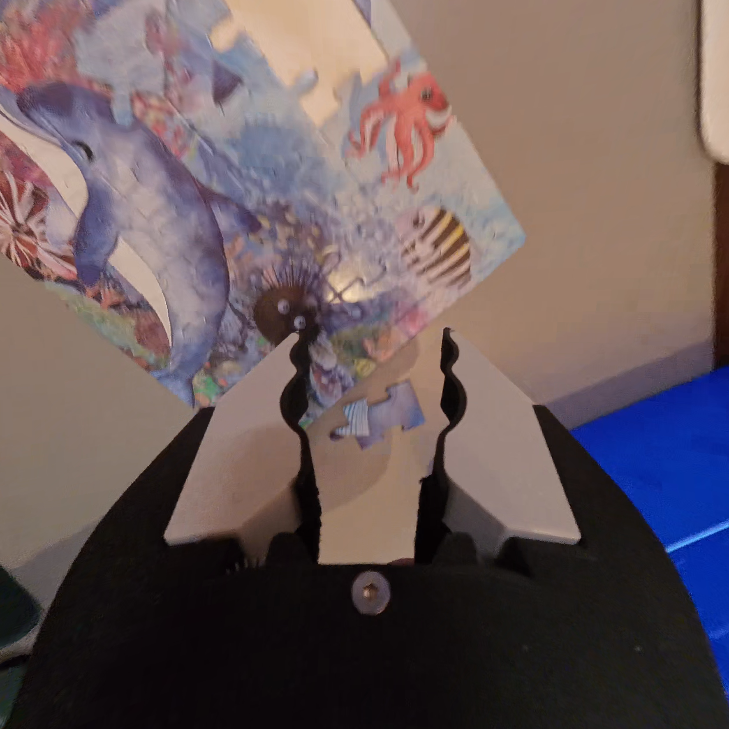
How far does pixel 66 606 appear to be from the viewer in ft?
0.172

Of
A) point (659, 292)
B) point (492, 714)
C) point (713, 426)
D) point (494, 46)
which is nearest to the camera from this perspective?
point (492, 714)

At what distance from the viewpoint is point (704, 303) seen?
21.9 centimetres

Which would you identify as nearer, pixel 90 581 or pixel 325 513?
pixel 90 581

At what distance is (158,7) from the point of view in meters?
0.146

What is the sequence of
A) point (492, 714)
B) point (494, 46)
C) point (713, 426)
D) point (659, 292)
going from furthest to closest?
point (659, 292) > point (713, 426) > point (494, 46) > point (492, 714)

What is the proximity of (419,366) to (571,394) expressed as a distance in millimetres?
114

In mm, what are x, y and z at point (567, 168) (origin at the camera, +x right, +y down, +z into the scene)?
(116, -111, 184)

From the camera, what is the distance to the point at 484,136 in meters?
0.174

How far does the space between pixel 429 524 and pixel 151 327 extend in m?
0.223

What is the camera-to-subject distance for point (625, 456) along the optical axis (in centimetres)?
19.0

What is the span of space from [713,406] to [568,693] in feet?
0.824

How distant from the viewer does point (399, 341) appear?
0.664 ft

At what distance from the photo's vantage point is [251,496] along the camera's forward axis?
0.068 metres

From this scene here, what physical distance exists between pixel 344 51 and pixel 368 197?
63 mm

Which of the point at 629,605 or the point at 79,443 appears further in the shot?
the point at 79,443

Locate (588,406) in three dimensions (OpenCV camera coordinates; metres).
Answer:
(0.162, 0.030, 0.232)

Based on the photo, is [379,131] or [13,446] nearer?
[379,131]

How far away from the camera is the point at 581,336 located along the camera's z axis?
0.708 feet

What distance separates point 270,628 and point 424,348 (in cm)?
17.4

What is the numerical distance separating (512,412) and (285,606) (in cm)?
6.9

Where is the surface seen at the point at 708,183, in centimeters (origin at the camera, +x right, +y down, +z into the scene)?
(21.1, -11.0, 19.5)

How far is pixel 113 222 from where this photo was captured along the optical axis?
16.8 cm
